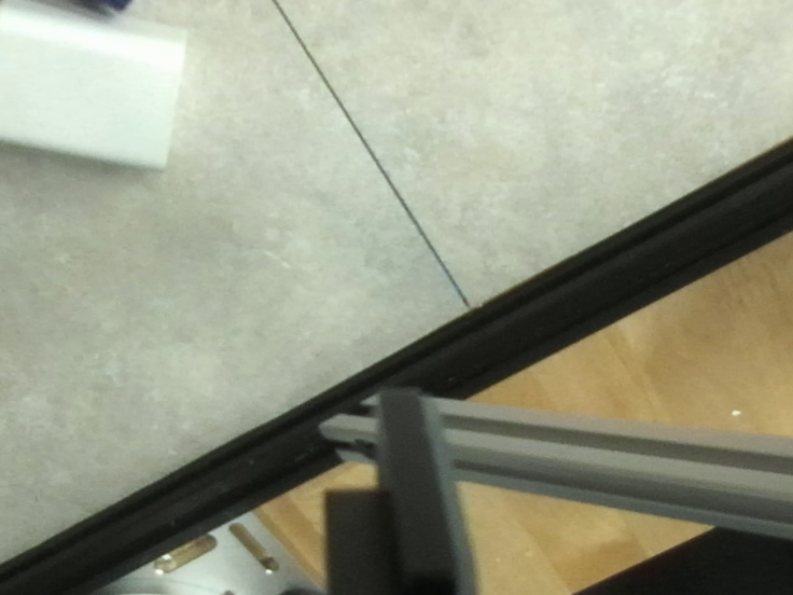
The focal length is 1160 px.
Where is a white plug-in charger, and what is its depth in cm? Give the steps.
Position in the image: (85, 69)
Edge pixels: (48, 149), (73, 12)
Size in the image = √((73 - 48)² + (149 - 12)²) = 139 px
Physical size ≈ 4.0 cm
Depth = focal length · physical size / size in the image = 1160 · 4.0 / 139 = 33.4 cm
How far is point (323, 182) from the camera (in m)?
0.376
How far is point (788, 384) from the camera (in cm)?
43.8
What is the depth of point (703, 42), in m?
0.359
